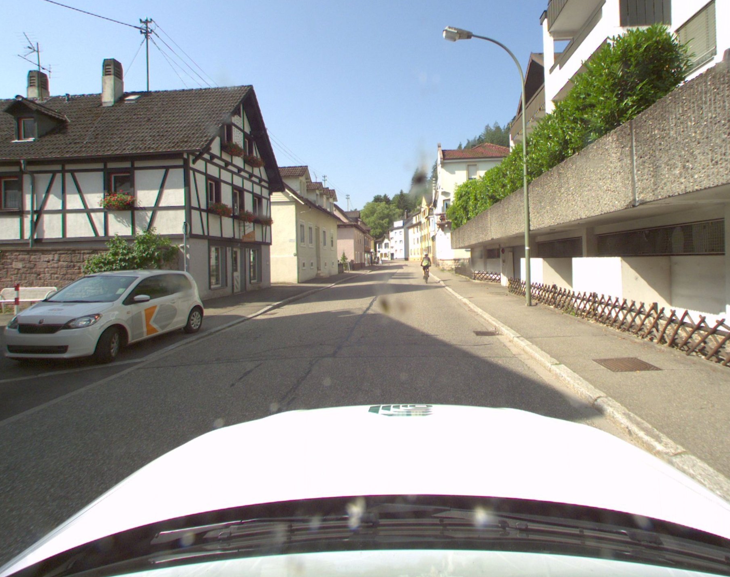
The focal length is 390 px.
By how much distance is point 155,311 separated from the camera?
7.98 metres

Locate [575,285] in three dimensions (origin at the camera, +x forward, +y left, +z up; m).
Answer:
(9.51, -5.31, 0.08)

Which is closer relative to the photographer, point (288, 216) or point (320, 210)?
point (288, 216)

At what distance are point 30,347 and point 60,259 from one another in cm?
893

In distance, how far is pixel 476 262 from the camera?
95.7 feet

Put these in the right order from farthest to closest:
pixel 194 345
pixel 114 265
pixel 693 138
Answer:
pixel 114 265, pixel 194 345, pixel 693 138

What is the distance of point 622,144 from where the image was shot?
5691 millimetres

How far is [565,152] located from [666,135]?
3.47 m

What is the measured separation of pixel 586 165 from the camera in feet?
22.8

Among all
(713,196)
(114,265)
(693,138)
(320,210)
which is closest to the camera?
(693,138)

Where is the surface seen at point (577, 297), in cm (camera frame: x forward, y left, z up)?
(835, -470, -20)

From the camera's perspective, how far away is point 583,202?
23.7ft

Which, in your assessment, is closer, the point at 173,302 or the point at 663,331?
the point at 663,331

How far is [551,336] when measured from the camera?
6697mm

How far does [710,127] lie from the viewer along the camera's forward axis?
13.0 feet

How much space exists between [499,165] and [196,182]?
36.5 ft

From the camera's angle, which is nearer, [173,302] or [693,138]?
[693,138]

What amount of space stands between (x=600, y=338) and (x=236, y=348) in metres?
6.42

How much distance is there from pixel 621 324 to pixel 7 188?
21.1 meters

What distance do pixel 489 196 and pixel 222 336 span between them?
37.4ft

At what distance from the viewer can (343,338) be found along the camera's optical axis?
7.50 m

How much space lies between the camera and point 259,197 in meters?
20.2

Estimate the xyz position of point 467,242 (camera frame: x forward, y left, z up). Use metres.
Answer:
(22.07, -5.95, 2.64)
